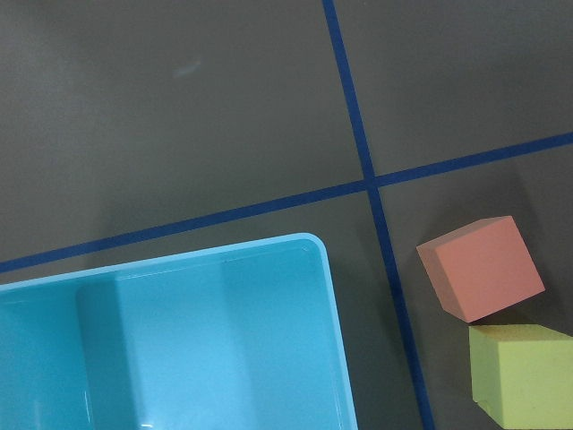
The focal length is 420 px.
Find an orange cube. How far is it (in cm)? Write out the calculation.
Location: (481, 267)
Opposite edges: (434, 289), (527, 248)
Apparent size = √((527 − 434)² + (289 − 248)²) = 102 px
Physical size ≈ 8.1 cm
Distance = focal length × physical size / apparent size = 420 × 8.1 / 102 = 33.4 cm
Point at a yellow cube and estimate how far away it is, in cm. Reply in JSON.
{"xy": [524, 371], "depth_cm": 31.1}
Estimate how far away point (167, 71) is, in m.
0.40
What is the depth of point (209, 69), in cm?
39.7
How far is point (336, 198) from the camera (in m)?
0.39
